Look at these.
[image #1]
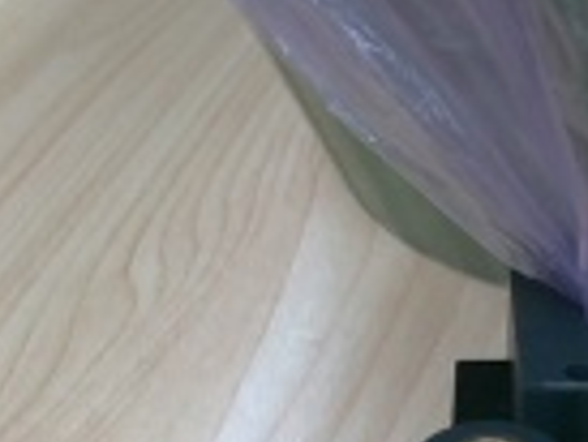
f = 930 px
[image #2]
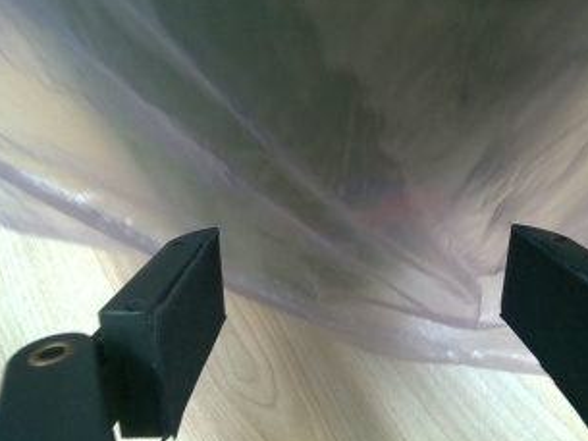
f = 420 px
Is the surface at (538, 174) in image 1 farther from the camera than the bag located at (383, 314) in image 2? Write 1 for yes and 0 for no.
0
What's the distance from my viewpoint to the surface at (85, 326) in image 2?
19.8 centimetres
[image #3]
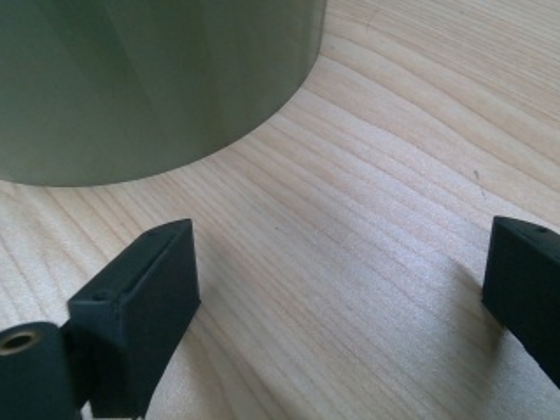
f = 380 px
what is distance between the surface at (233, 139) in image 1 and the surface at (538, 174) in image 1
13.6 centimetres
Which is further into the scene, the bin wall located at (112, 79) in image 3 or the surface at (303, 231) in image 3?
The surface at (303, 231) in image 3
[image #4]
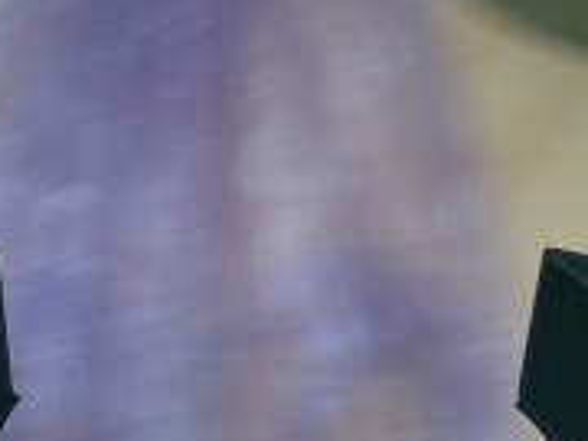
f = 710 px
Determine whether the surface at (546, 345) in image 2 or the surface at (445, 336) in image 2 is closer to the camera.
The surface at (546, 345) in image 2
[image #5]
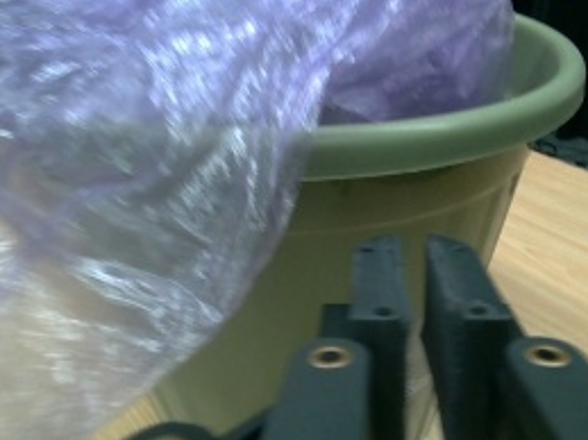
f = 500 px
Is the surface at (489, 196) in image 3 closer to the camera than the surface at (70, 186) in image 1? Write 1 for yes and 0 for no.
1
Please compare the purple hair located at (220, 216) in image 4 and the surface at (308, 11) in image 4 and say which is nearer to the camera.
The purple hair located at (220, 216) in image 4
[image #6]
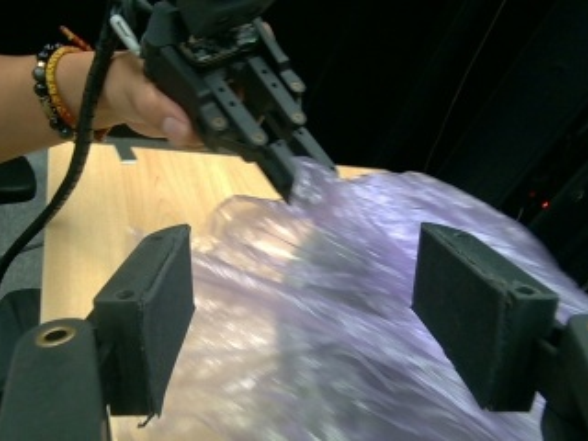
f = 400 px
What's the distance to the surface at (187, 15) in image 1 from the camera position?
27.5 centimetres
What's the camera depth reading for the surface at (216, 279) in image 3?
10.6 centimetres
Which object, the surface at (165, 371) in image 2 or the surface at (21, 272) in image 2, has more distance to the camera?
The surface at (21, 272) in image 2
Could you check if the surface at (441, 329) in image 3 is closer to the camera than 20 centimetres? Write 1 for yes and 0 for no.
1
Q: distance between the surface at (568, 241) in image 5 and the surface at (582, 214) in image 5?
5.5 centimetres
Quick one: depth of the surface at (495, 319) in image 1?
17.3 centimetres
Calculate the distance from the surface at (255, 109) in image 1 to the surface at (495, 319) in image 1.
9.1 centimetres
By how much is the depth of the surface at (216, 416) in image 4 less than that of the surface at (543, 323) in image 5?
15.1 centimetres
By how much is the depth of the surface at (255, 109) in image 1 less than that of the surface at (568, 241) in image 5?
15.7 centimetres
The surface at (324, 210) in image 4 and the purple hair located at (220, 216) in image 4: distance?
2.9 centimetres
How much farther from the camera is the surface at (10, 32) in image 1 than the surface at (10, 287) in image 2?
9.1 centimetres
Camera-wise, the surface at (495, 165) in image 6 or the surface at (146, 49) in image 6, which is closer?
The surface at (146, 49) in image 6
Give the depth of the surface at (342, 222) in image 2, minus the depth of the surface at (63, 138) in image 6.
-9.8 centimetres
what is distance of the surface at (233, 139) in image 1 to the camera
23.3 centimetres
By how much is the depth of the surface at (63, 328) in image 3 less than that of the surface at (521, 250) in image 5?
32.5 centimetres
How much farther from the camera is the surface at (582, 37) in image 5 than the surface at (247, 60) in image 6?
160.6 centimetres
